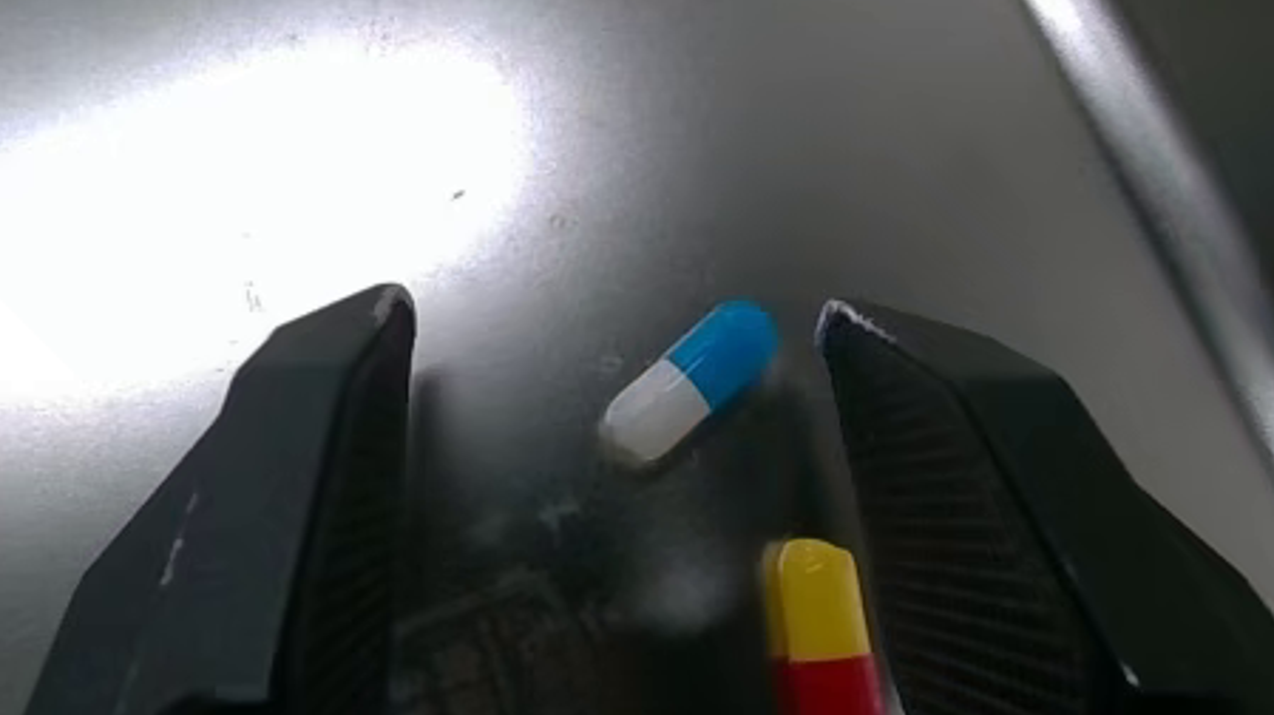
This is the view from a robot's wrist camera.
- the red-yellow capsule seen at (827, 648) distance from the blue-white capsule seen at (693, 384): 1 inch
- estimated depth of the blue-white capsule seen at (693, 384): 4 inches
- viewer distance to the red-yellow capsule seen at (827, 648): 4 inches
